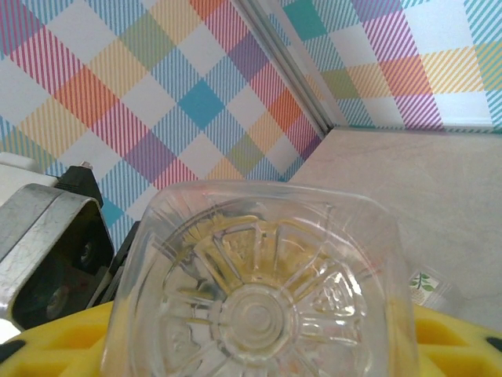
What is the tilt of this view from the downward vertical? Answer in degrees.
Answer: 60
